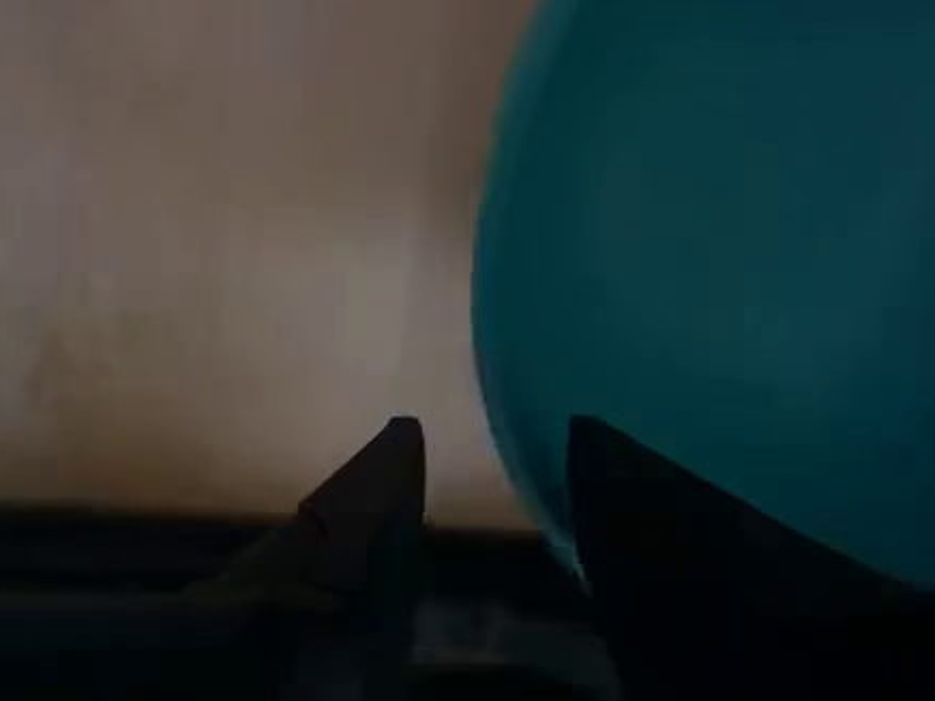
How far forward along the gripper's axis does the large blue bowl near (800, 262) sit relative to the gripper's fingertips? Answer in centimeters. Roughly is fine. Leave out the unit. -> 5
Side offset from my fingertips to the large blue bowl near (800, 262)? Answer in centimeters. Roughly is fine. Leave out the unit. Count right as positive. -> 7
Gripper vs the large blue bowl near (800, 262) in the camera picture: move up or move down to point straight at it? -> up
